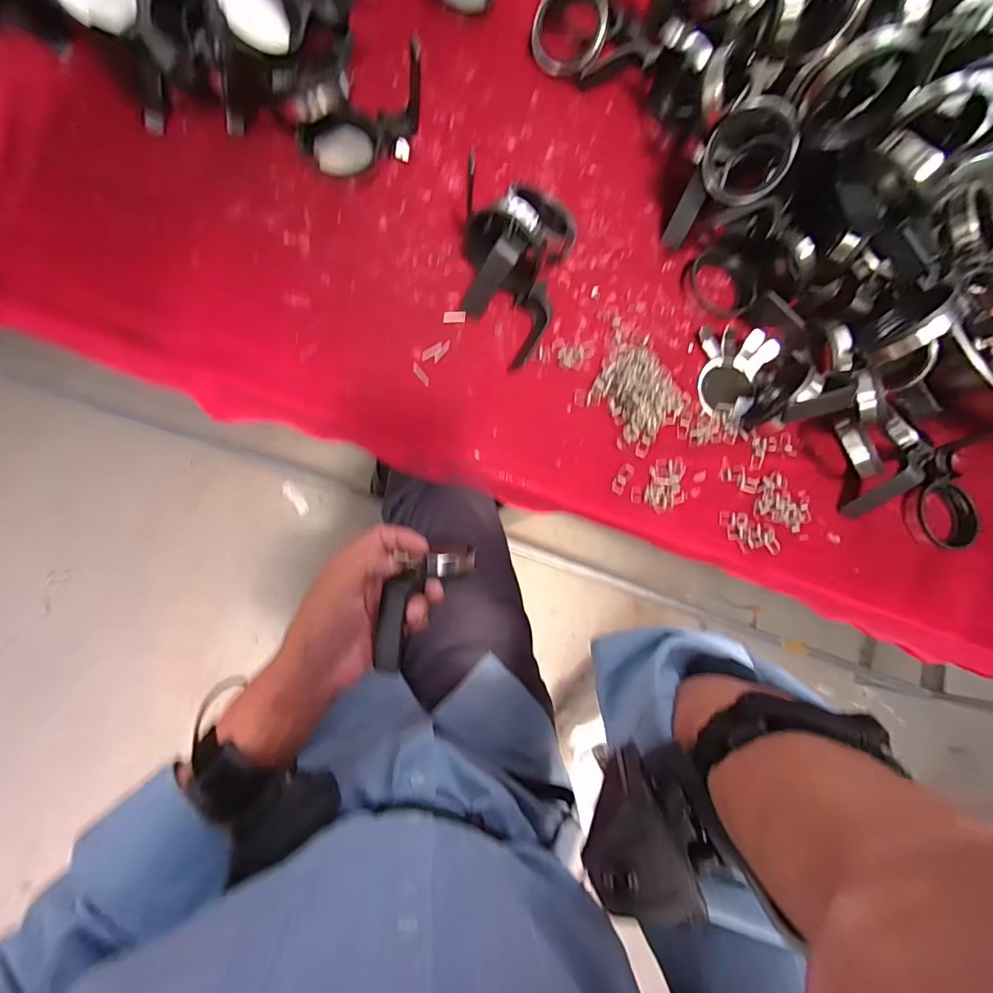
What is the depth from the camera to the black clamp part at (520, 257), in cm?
40.7
